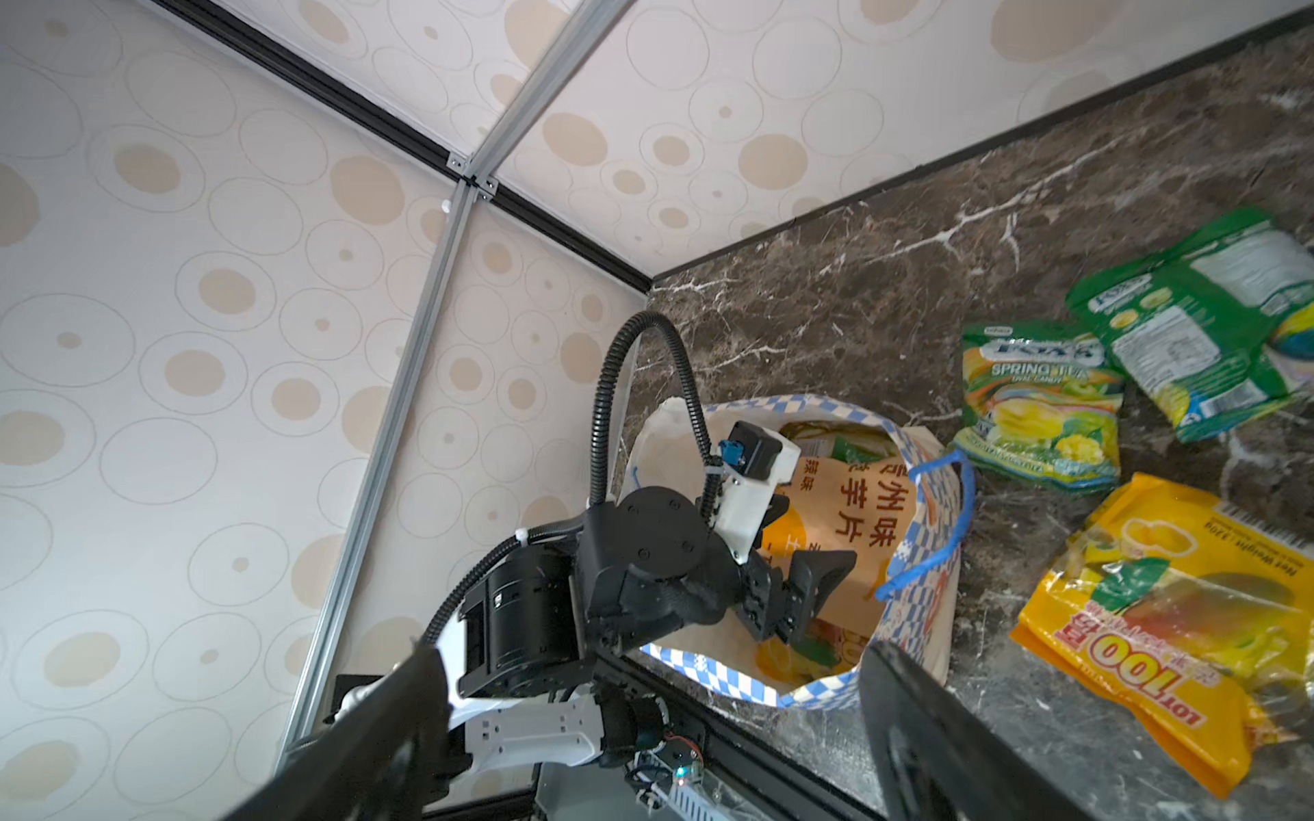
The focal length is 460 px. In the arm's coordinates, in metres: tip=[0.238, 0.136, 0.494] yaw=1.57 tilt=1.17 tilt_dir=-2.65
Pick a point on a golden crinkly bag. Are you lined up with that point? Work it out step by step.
Golden crinkly bag: at (1170, 608)
Going straight down, the gripper lands at: (1072, 657)
Gap right in the picture: about 0.064 m
Gap up in the picture: about 0.028 m
Picture right, in the arm's axes = (cos(yaw), sin(yaw)) = (cos(1.57), sin(1.57)) = (0.001, 1.000)
Picture up, in the arm's axes = (-sin(yaw), cos(yaw)) = (-1.000, 0.001)
Move = gap right * picture right + gap up * picture up = 0.064 * (0.001, 1.000) + 0.028 * (-1.000, 0.001) = (-0.028, 0.064) m
Target = tip + move = (0.238, 0.136) + (-0.028, 0.064) = (0.210, 0.200) m
Distance to move = sqrt((-0.028)^2 + 0.064^2) = 0.070 m
Lined up (within 0.02 m)? 0.070 >= 0.02, so no
